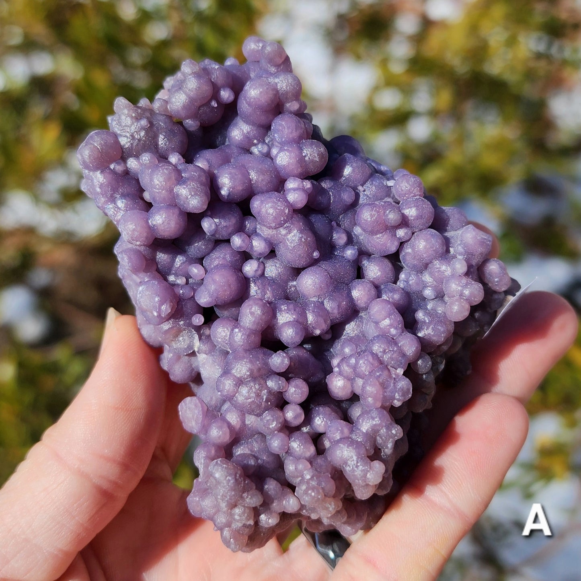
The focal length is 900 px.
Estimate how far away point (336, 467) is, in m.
0.17
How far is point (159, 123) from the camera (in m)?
0.18
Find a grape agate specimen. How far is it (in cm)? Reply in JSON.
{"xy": [287, 291], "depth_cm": 18.0}
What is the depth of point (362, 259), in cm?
18.5
